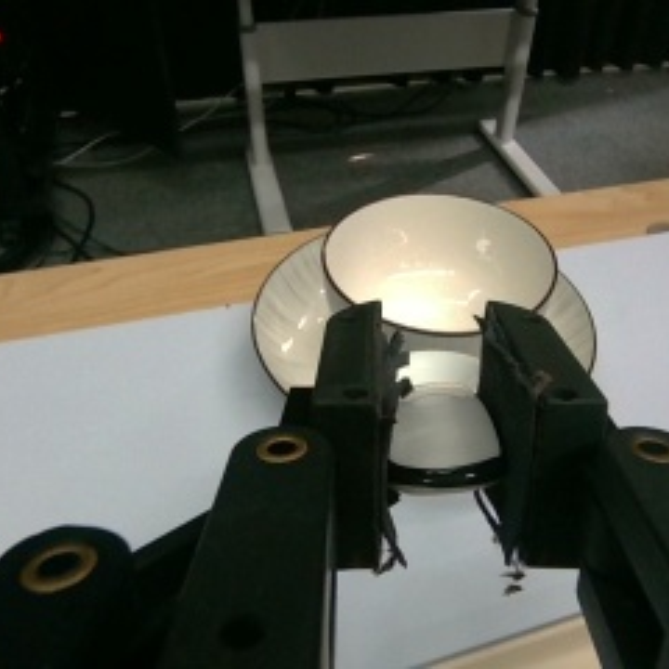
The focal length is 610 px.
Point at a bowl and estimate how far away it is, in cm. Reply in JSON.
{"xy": [430, 255], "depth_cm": 33.9}
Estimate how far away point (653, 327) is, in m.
0.368
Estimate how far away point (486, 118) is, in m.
2.038
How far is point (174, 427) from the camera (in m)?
0.303
